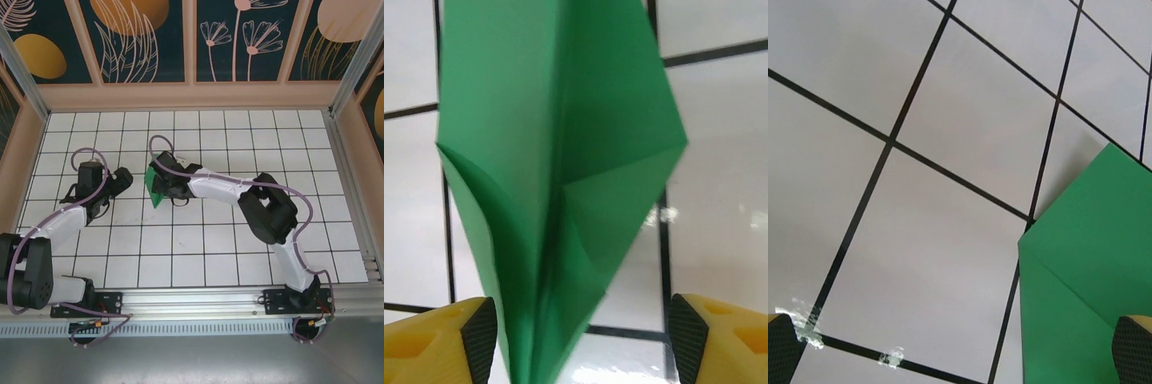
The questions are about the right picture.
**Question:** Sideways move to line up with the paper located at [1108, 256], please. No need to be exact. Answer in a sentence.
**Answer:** I'd say 96 millimeters right.

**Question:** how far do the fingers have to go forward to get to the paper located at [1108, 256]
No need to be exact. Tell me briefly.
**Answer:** 108 millimeters or so.

